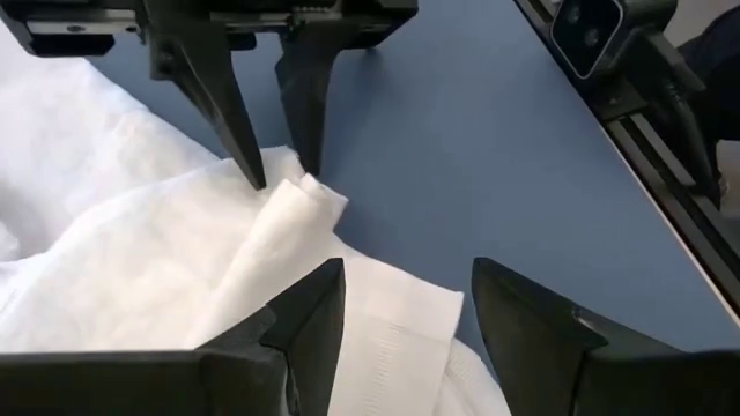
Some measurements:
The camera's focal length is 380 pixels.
Tell me which of the surface at column 103, row 338 and the surface at column 544, row 346 is more distant from the lens.
The surface at column 103, row 338.
Estimate the camera's range to the surface at column 169, row 245.
184 millimetres.
Of the two, the surface at column 84, row 81 and the surface at column 619, row 56, which is closest to the camera?
The surface at column 619, row 56.
farther from camera: the surface at column 638, row 90 or the surface at column 56, row 179?
The surface at column 56, row 179.
